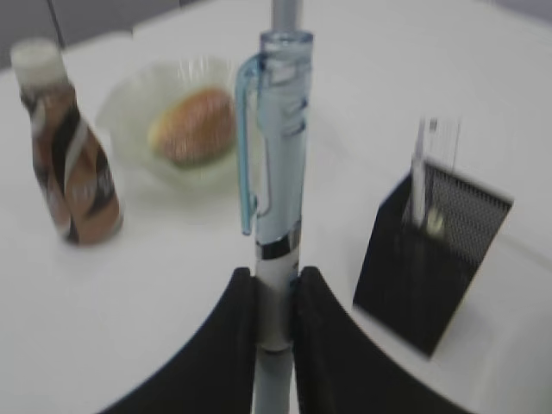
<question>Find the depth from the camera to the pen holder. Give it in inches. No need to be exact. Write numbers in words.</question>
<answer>twelve inches</answer>
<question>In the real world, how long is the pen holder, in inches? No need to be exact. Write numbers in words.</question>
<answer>five inches</answer>
